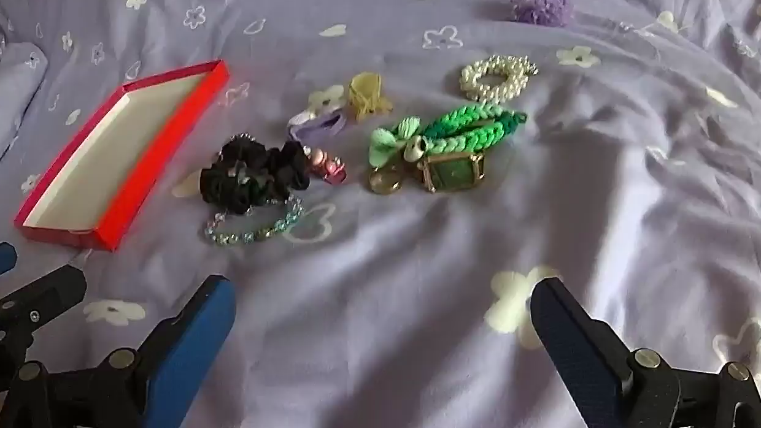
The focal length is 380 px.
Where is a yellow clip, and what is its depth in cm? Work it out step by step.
Position in the image: (367, 99)
Opposite edges: (359, 73), (375, 114)
Size in the image = √((375 - 359)² + (114 - 73)²) = 44 px
Real size ≈ 3.6 cm
Distance = focal length × real size / size in the image = 380 × 3.6 / 44 = 31.1 cm
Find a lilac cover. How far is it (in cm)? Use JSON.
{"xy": [380, 395], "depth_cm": 13.5}
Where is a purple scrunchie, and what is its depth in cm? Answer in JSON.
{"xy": [544, 8], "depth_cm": 36.7}
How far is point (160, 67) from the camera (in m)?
0.517
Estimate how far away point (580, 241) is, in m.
0.167
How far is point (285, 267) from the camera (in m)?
0.195
